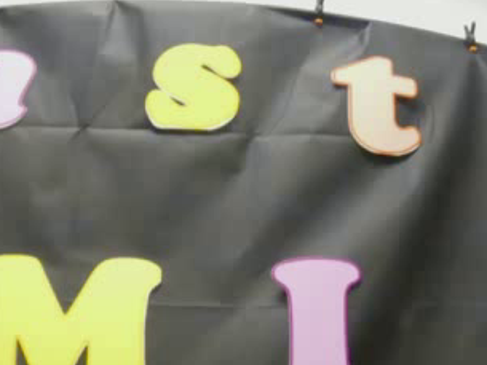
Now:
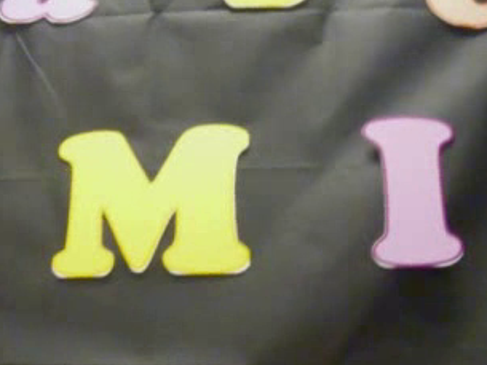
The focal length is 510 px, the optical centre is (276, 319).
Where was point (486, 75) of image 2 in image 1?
[401, 207]
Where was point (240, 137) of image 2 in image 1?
[152, 273]
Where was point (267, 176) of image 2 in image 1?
[177, 314]
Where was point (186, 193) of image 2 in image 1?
[97, 327]
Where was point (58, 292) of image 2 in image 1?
out of view
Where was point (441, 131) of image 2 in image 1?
[349, 272]
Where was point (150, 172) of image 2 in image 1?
[64, 303]
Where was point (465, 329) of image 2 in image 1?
out of view
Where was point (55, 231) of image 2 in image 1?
out of view
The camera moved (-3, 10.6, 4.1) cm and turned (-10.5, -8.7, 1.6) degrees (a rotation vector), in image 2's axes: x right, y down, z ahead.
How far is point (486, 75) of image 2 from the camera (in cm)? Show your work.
Same point in image 1: (401, 207)
Lens distortion: too large to triangulate
Depth by eye ≈ 81.1 cm
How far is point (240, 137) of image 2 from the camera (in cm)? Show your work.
Same point in image 1: (152, 273)
Lens distortion: too large to triangulate
Depth by eye ≈ 85.0 cm
